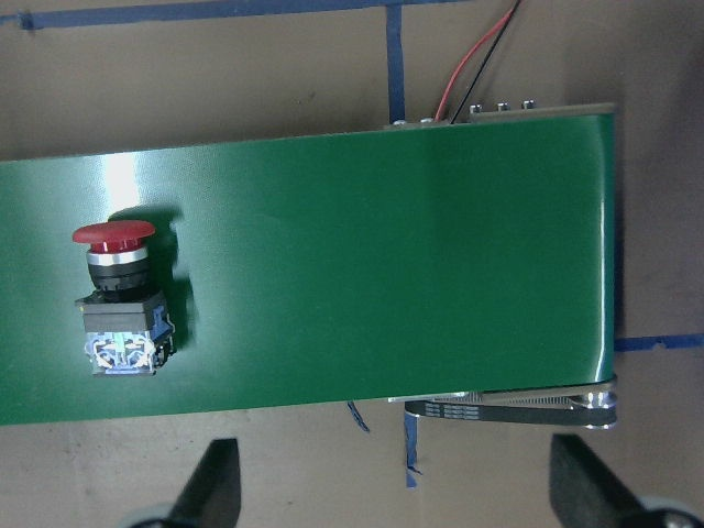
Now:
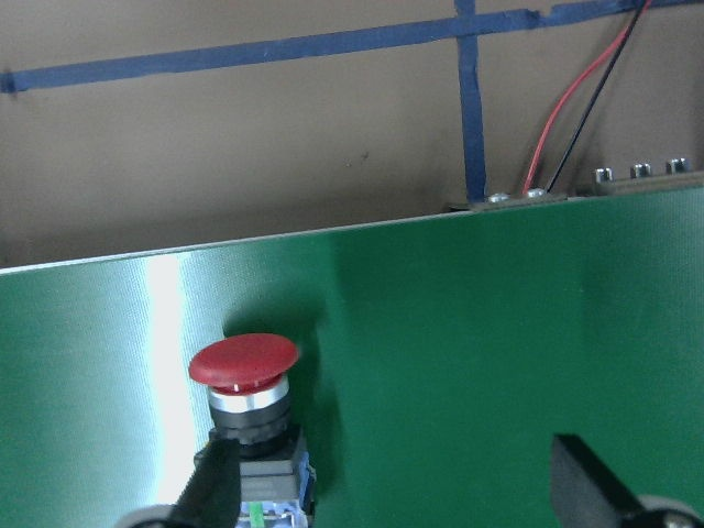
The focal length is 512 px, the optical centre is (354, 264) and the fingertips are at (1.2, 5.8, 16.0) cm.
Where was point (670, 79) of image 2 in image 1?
[547, 48]
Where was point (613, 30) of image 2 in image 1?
[504, 6]
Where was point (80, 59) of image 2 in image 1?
[88, 6]
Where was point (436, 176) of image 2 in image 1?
[366, 114]
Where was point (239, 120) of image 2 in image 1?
[211, 62]
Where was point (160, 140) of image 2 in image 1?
[147, 74]
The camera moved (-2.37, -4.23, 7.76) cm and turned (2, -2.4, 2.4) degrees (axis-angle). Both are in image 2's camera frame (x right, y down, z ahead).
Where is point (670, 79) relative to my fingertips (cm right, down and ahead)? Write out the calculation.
Same point in image 1: (547, 48)
Lens distortion: small
With the camera's turn undone = (547, 48) rotated by (-2, 2.4, -2.4) degrees = (560, 57)
Disparity in x = 560 − 670 = -110 px
Pixels from centre = 560 − 354 = 206 px
Depth = (focal length × move right − pixels from centre × move ahead) / disparity = (512 × (-2.37) − 206 × 7.76) / (-110) = (-1213.44 − 1598.56) / (-110) = -2812 / (-110) = 25.6 cm
Right of the camera = (x − centre x) × depth / focal length = (670 − 354) × 25.6 / 512 = 15.8 cm
Down from the camera = (y − centre y) × depth / focal length = (79 − 264) × 25.6 / 512 = -9.2 cm
From the fingertips = (right, down, depth) − fingertips = (15.8, -9.2, 25.6) − (1.2, 5.8, 16.0) = (14.6, -15.0, 9.6) cm
Would the fingertips close on that exact spot? no
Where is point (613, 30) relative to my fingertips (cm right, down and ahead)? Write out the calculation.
Same point in image 1: (504, 6)
Lens distortion: small
With the camera's turn undone = (504, 6) rotated by (-2, 2.4, -2.4) degrees = (514, 19)
Disparity in x = 514 − 613 = -99 px
Pixels from centre = 514 − 354 = 160 px
Depth = (focal length × move right − pixels from centre × move ahead) / disparity = (512 × (-2.37) − 160 × 7.76) / (-99) = (-1213.44 − 1241.6) / (-99) = -2455.04 / (-99) = 24.8 cm
Right of the camera = (x − centre x) × depth / focal length = (613 − 354) × 24.8 / 512 = 12.5 cm
Down from the camera = (y − centre y) × depth / focal length = (30 − 264) × 24.8 / 512 = -11.3 cm
From the fingertips = (right, down, depth) − fingertips = (12.5, -11.3, 24.8) − (1.2, 5.8, 16.0) = (11.3, -17.1, 8.8) cm
Would the fingertips close on that exact spot? no
